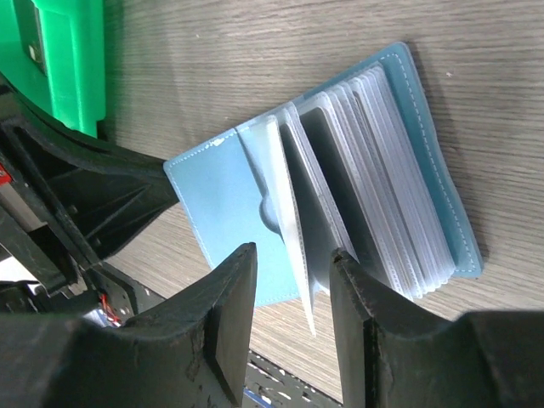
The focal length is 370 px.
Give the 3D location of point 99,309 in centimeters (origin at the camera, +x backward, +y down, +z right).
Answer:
(-51.2, 14.4, -23.3)

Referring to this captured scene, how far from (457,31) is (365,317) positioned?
4.49 inches

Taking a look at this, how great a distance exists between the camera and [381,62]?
149mm

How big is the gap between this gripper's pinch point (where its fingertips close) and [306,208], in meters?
0.02

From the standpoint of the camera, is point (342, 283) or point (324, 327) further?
point (324, 327)

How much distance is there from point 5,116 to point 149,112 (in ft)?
0.44

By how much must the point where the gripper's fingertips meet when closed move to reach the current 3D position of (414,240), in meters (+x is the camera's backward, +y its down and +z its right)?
(-0.004, -0.004, 0.053)

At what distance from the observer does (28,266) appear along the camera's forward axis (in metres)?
0.18

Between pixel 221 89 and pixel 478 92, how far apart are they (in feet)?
0.47

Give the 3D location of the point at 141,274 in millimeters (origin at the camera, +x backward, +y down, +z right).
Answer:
(-417, 78, -143)

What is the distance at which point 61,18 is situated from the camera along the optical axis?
23.6 cm

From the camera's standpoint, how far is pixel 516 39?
0.12 metres

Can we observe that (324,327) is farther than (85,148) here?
Yes

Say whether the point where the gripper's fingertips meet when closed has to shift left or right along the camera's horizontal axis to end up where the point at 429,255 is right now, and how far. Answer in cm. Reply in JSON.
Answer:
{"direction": "right", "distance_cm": 6.0}

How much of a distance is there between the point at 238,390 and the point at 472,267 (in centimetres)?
11.4

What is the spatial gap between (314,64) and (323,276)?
0.10m

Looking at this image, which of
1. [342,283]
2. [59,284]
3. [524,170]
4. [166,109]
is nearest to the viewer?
[342,283]

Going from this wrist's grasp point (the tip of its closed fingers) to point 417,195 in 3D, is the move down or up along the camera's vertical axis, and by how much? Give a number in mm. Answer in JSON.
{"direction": "up", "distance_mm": 24}

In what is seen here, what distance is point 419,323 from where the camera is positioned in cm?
7.1

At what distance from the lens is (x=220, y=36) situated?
0.21m

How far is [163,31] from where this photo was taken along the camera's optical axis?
0.24m

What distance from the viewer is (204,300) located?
90mm

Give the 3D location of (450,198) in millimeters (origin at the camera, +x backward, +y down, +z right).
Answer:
(-152, -2, 77)

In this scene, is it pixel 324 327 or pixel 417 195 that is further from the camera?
pixel 324 327

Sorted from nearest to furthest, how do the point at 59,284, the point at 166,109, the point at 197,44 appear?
the point at 59,284, the point at 197,44, the point at 166,109

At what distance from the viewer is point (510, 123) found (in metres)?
0.13

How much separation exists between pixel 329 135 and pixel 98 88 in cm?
21.8
